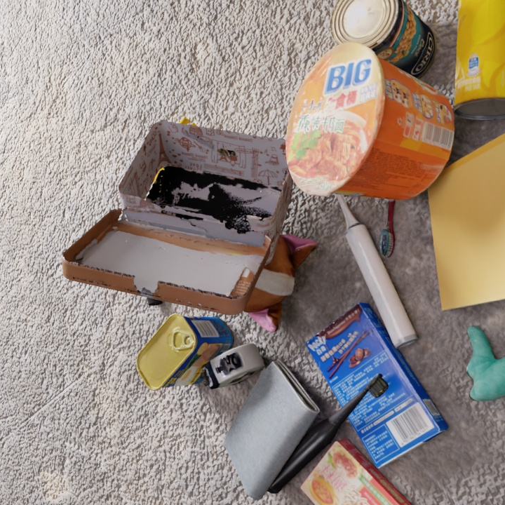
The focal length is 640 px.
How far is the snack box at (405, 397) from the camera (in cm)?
69.6
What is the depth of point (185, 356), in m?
0.79
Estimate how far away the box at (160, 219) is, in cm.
67.6
